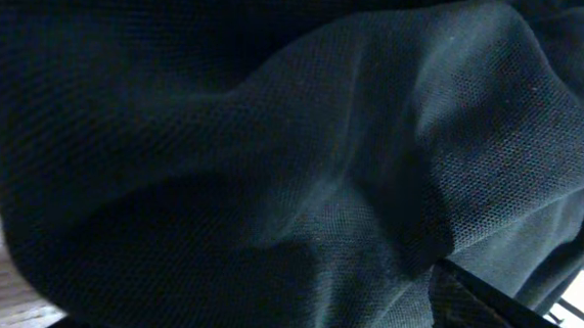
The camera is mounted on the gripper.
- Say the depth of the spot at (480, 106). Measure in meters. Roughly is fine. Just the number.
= 0.08
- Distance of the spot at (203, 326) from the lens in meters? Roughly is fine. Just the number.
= 0.06
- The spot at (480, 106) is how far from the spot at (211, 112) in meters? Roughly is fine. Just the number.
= 0.07
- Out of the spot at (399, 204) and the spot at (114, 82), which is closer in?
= spot at (114, 82)
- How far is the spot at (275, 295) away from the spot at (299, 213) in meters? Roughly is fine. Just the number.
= 0.02
